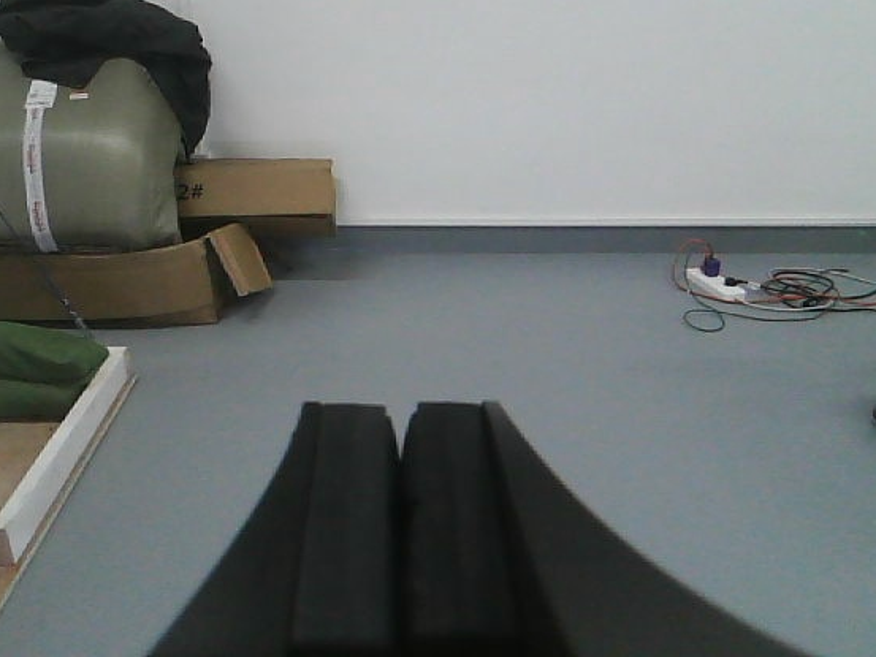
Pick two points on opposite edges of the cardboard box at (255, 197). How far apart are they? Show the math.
True size ≈ 24.4 cm
Edges: (255, 159), (255, 236)
Size in pixels = 236 − 159 = 77 px
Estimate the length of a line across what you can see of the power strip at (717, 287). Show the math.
True size ≈ 18.6 cm
Edges: (685, 276), (745, 298)
Size in pixels = √((745 − 685)² + (298 − 276)²) = 64 px
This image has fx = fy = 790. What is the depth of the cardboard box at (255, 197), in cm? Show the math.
Distance from the camera = focal length × true size / size in pixels = 790 × 24.4 / 77 = 250.3 cm
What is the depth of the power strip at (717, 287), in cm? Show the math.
Distance from the camera = focal length × true size / size in pixels = 790 × 18.6 / 64 = 229.6 cm
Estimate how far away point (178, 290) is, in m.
2.142
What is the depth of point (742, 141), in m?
2.584
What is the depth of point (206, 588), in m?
0.089
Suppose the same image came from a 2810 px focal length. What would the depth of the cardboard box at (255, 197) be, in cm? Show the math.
Distance from the camera = focal length × true size / size in pixels = 2810 × 24.4 / 77 = 890.4 cm
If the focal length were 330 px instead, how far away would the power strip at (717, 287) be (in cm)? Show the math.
Distance from the camera = focal length × true size / size in pixels = 330 × 18.6 / 64 = 95.9 cm
